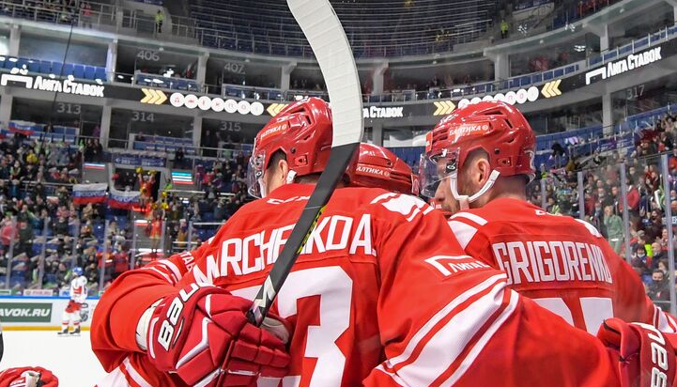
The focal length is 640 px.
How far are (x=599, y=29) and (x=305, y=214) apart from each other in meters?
19.0

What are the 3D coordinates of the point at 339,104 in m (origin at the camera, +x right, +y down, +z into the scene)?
(0.00, -0.16, 1.15)

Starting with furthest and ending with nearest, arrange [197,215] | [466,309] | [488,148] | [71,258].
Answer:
[197,215] → [71,258] → [488,148] → [466,309]

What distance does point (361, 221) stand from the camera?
1.04 m

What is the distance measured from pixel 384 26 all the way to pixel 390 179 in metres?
19.3

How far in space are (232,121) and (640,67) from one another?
37.3 feet

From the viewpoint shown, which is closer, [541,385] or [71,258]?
[541,385]

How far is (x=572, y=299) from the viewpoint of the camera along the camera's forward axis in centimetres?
142

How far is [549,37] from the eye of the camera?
1887 centimetres

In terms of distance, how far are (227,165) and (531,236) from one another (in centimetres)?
1782

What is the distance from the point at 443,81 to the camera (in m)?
20.3

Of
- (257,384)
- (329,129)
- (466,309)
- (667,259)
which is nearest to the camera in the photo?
(466,309)

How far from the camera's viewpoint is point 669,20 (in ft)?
54.6

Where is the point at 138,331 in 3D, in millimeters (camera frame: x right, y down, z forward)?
(-359, 246, 1102)

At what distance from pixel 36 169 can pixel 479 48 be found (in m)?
13.3

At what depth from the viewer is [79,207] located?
1493 centimetres

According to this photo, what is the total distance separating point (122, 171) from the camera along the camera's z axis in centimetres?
1792

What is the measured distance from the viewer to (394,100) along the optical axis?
18.2m

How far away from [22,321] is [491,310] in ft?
33.6

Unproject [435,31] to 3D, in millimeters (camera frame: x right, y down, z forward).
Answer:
(2941, -5009, 20799)

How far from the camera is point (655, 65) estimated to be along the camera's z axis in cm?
1619

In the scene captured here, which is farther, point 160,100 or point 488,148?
point 160,100

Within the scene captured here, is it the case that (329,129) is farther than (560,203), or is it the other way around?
(560,203)
